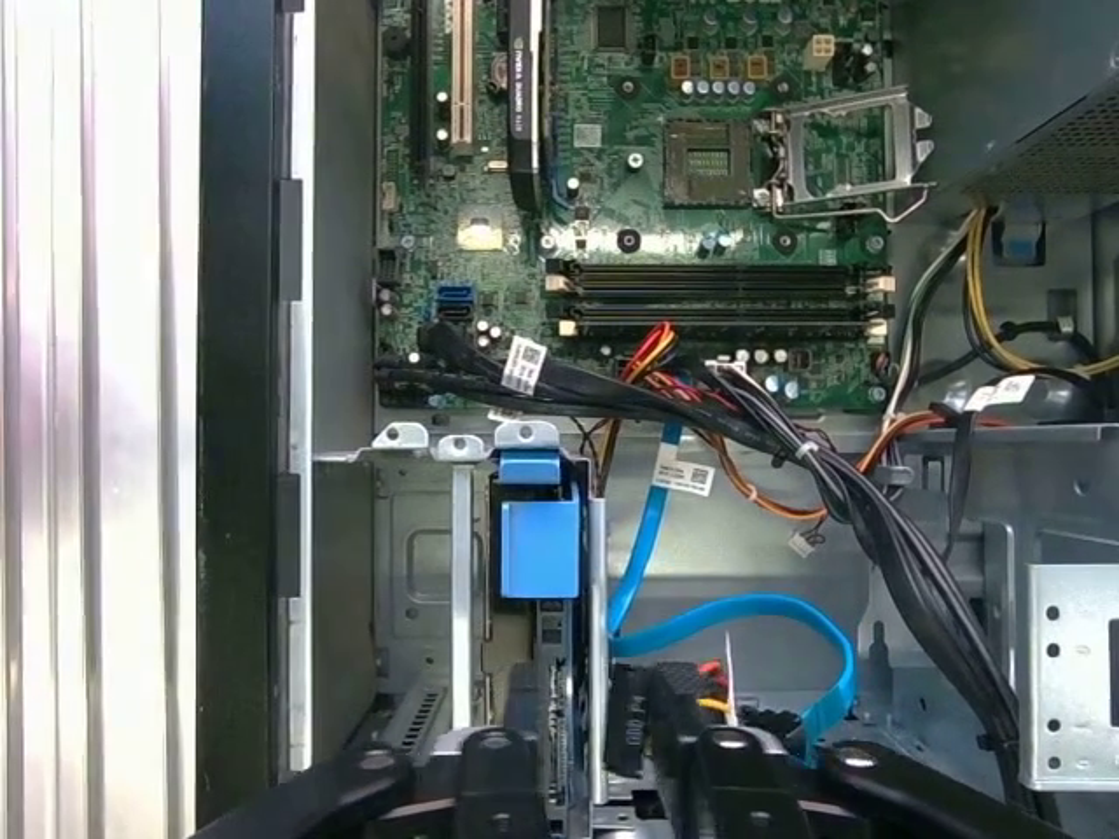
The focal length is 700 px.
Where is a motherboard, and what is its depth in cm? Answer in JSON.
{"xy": [604, 170], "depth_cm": 33.5}
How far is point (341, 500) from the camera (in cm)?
28.7
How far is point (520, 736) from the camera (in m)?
0.117
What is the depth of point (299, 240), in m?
0.180
